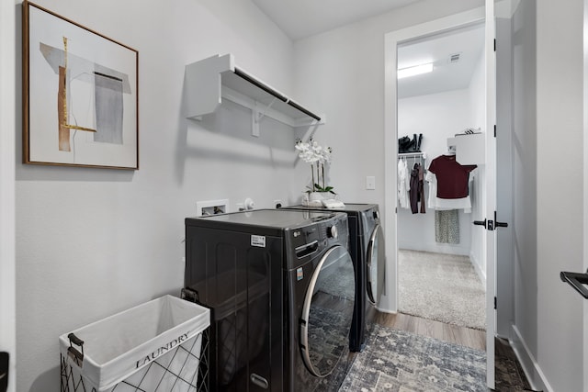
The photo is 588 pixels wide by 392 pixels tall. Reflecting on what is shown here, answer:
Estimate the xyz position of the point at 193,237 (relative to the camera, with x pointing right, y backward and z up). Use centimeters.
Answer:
(-49, -126, -20)

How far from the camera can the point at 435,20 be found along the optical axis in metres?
2.06

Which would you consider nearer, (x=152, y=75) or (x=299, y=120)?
(x=152, y=75)

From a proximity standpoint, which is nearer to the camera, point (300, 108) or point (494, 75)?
point (494, 75)

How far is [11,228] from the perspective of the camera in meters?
0.58

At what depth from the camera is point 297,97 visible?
8.78ft

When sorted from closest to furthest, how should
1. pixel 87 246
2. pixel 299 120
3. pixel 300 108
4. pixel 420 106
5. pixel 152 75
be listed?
pixel 87 246
pixel 152 75
pixel 300 108
pixel 299 120
pixel 420 106

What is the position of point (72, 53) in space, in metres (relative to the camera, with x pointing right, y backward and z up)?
(-0.86, -1.00, 0.55)

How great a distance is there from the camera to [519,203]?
1.71 m

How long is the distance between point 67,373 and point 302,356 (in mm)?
848

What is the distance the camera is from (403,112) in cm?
451

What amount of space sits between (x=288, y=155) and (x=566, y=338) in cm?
215

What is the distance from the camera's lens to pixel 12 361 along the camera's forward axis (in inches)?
22.0

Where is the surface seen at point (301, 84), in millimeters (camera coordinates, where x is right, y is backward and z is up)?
(80, -2654, 1135)

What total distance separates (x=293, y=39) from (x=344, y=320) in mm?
2614

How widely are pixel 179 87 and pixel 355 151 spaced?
1.53 meters

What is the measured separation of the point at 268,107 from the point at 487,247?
1.72m

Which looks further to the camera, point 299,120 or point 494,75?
point 299,120

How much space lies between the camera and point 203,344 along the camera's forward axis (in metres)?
1.24

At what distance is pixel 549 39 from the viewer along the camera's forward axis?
4.30 ft

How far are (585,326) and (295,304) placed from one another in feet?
3.38

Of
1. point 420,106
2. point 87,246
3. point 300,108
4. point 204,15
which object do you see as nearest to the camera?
point 87,246

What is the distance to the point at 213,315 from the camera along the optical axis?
1188 millimetres
